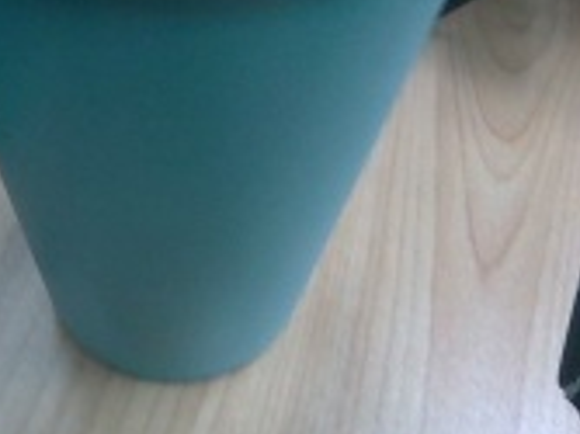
From where the camera stands, is point <571, 119> or the cup at <182, 133> closer?
The cup at <182, 133>.

How far apart, point to point, are point <359, 282> and the cup at <182, 133>? Answer in millimeters. Roughly is fine.
106 millimetres.

Find the real distance, not the image one, between point <571, 119> and point <130, 171>. Answer in millimeters. Roughly is fine.
170 millimetres.

Which one's further back, point <439, 244> or point <22, 401>?
Point <439, 244>.

How much farther from the viewer is point <421, 227> than point <130, 171>? Answer in millimeters. Roughly is fine.
104 millimetres.

What depth would a depth sensor at the camera report for point <359, 282>? Answer in millimeters. Roughly is fine.
188 millimetres.

